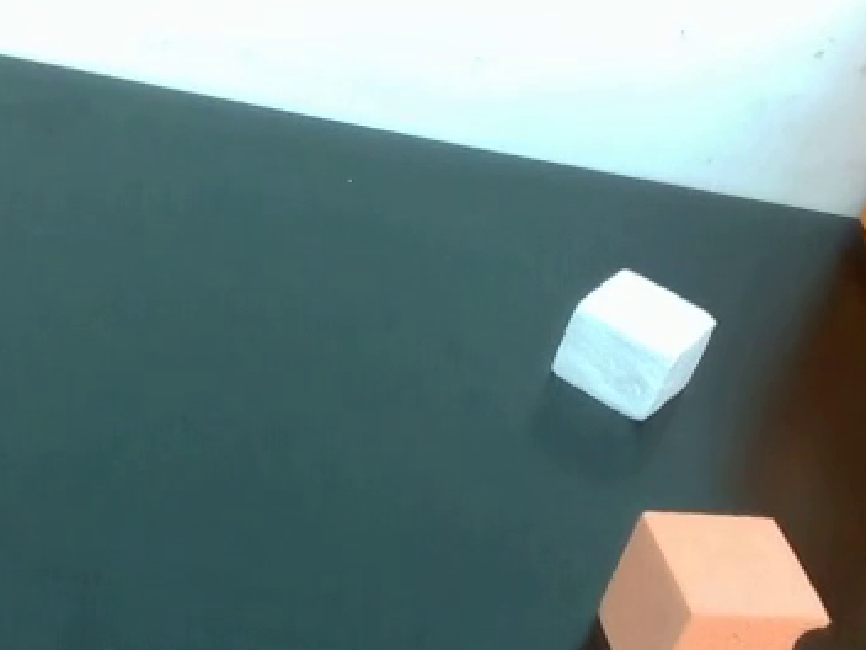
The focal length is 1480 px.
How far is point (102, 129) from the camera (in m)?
0.56
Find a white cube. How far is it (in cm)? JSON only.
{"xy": [633, 343], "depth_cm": 46.2}
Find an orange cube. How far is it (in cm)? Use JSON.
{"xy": [709, 601], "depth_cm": 34.9}
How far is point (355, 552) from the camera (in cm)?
39.6
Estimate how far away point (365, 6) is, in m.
0.57
